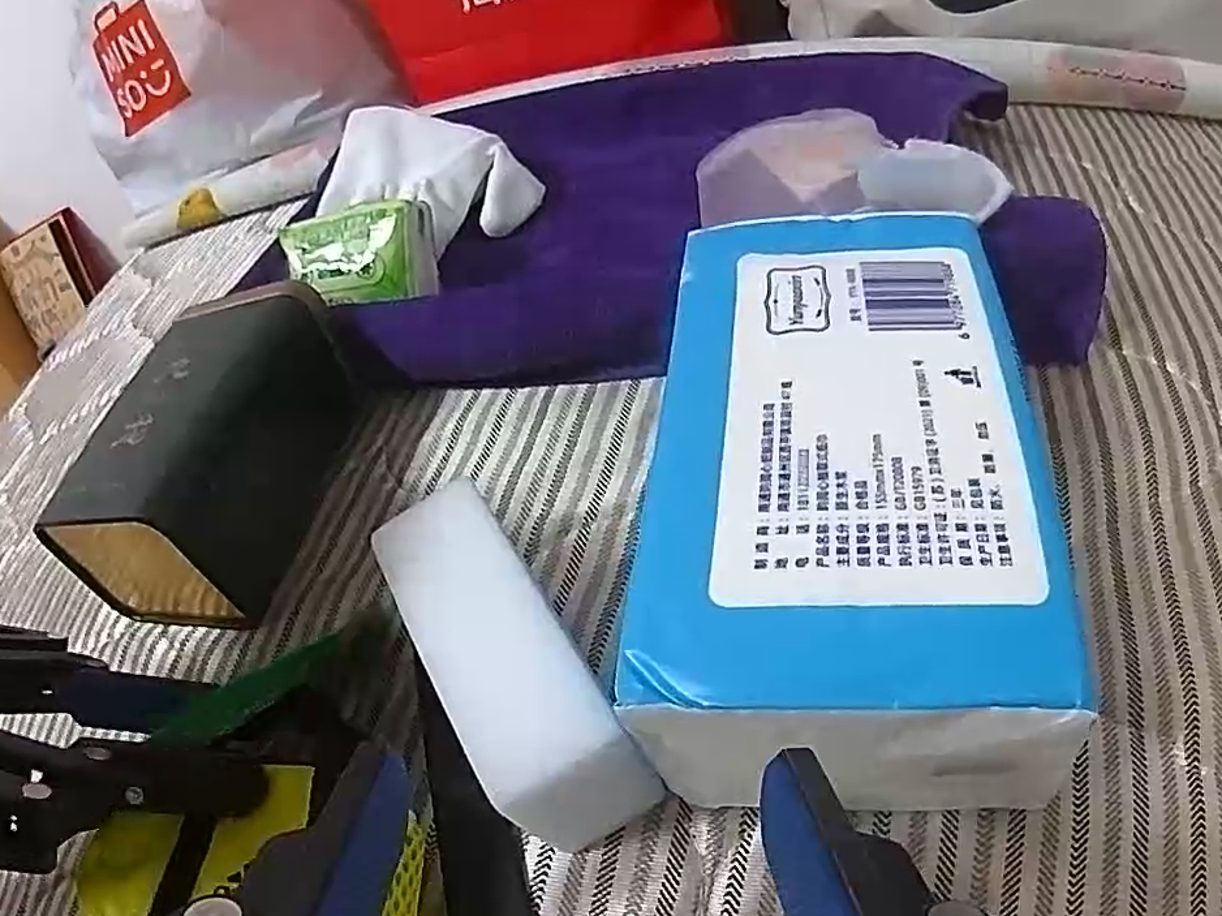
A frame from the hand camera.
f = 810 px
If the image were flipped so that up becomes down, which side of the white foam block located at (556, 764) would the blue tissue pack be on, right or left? right
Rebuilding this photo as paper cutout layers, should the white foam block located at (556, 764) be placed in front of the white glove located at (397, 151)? yes
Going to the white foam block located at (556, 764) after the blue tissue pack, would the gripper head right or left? left
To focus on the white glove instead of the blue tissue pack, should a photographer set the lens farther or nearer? farther
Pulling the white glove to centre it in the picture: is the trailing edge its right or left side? left
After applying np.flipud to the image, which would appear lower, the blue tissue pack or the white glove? the white glove
